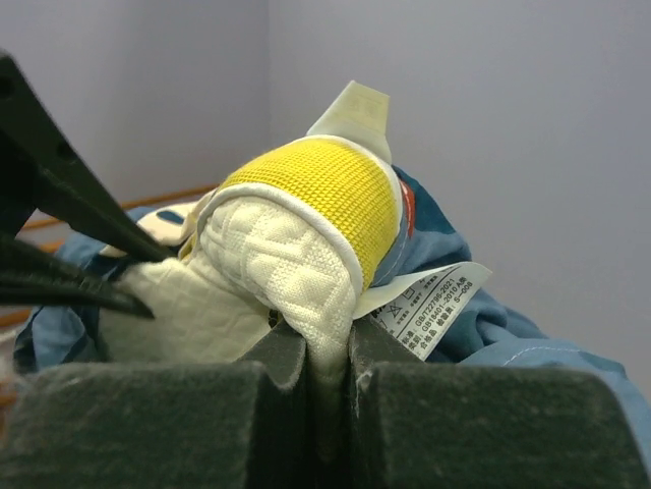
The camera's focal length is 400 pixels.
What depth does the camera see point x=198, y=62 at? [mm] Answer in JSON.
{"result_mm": 624}
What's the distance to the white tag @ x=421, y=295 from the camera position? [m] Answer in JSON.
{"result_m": 0.136}
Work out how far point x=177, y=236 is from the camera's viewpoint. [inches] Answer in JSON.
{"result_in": 8.2}
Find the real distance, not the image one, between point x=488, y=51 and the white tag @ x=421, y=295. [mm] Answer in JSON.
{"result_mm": 424}
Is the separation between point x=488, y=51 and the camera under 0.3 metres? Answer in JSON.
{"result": false}
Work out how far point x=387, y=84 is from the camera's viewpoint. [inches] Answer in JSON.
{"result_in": 22.0}
